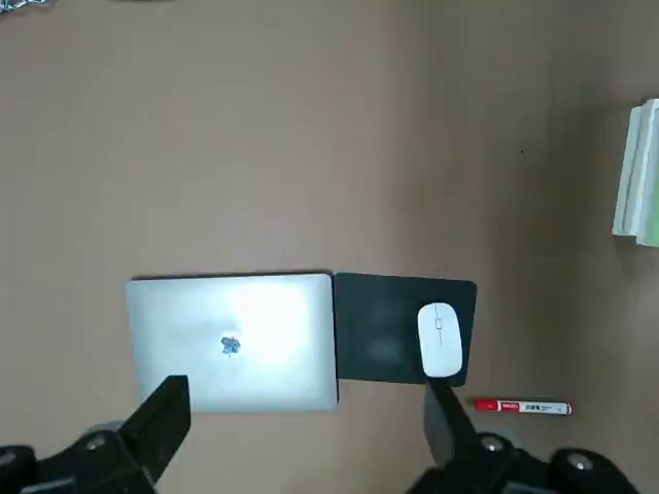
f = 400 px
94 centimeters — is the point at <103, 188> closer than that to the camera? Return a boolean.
True
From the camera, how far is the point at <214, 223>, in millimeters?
Approximately 579 millimeters.
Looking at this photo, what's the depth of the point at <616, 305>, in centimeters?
Approximately 57.4 centimeters.
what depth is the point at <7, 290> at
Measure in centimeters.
Approximately 60.6 centimeters.
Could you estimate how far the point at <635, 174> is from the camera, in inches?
Approximately 20.4 inches.
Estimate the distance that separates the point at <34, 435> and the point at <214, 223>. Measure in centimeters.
Approximately 46.5 centimeters.
